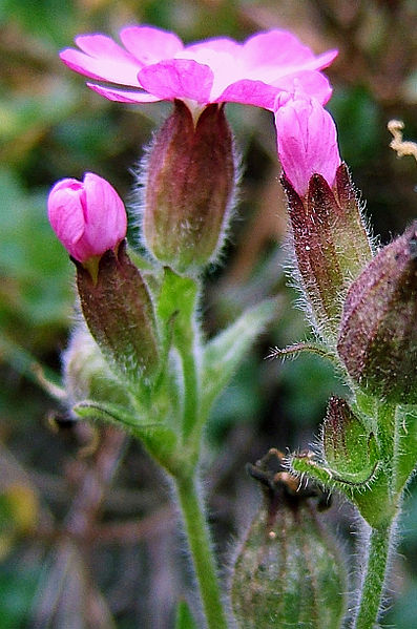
The span of the dried seed capsule at [288, 560] from edge to edge is 0.008 metres.
Width-wise, the flower bud at [319, 210] comes in at 0.005 metres.
From the viewpoint of this photo, the flower bud at [319, 210] is 0.100 metres away.
In camera coordinates, the green leaf at [231, 350] has a depth of 0.119 metres.
